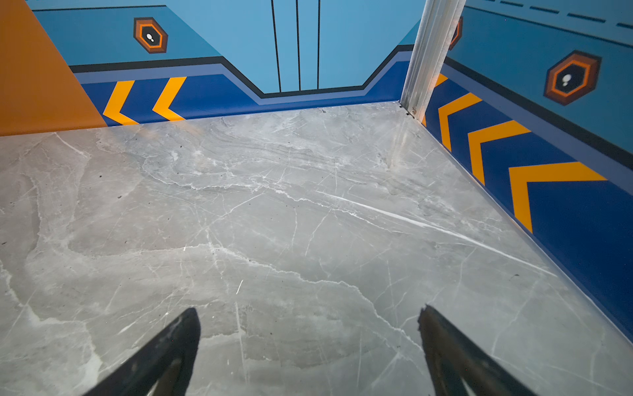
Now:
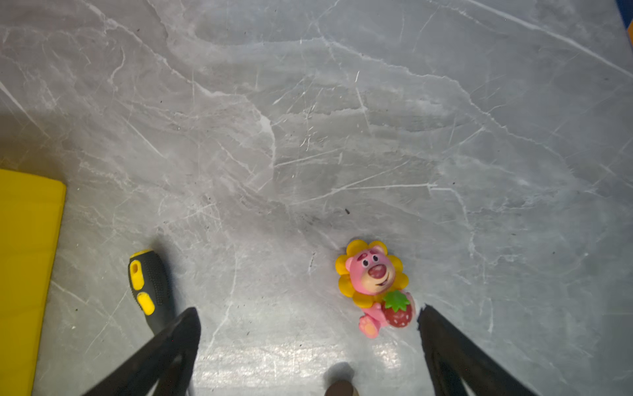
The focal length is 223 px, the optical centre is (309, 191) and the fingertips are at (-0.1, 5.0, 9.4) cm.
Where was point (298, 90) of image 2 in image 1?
[161, 310]
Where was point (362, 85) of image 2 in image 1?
[243, 298]
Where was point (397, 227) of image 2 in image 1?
out of view
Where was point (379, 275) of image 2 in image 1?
out of view
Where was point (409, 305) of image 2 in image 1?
out of view
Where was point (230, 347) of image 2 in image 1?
out of view
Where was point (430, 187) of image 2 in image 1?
out of view
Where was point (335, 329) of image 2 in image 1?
out of view
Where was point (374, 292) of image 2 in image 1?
out of view
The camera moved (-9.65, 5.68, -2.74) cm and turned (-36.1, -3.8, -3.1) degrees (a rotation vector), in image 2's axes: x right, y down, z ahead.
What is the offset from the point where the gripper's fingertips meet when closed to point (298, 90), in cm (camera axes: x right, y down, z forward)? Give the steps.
Same point in image 1: (161, 310)
Lens distortion: small
Corrected for the turn = (161, 310) rotated by (36.1, 3.8, 3.1) degrees = (193, 152)
Parallax in x = 193 − 298 = -105 px
Pixels from centre = 193 − 309 = -116 px
Depth = (focal length × move right − pixels from centre × move ahead) / parallax = (223 × (-9.65) − (-116) × (-2.74)) / (-105) = (-2151.95 − 317.84) / (-105) = -2469.79 / (-105) = 23.5 cm
Right of the camera ≈ -1.2 cm
Down from the camera ≈ -10.0 cm
From the fingertips = (right, down, depth) − fingertips = (-1.2, -10.0, 23.5) − (-0.1, 5.0, 9.4) = (-1.1, -15.0, 14.1) cm
If I closed now, would that point be between the fingertips? no
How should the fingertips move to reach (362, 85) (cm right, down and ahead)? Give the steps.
Same point in image 1: (243, 298)
Lens distortion: small
Corrected for the turn = (243, 298) rotated by (36.1, 3.8, 3.1) degrees = (262, 146)
Parallax in x = 262 − 362 = -100 px
Pixels from centre = 262 − 309 = -47 px
Depth = (focal length × move right − pixels from centre × move ahead) / parallax = (223 × (-9.65) − (-47) × (-2.74)) / (-100) = (-2151.95 − 128.78) / (-100) = -2280.73 / (-100) = 22.8 cm
Right of the camera ≈ 5.4 cm
Down from the camera ≈ -10.2 cm
From the fingertips = (right, down, depth) − fingertips = (5.4, -10.2, 22.8) − (-0.1, 5.0, 9.4) = (5.5, -15.2, 13.4) cm
If I closed now, would that point be between the fingertips? no
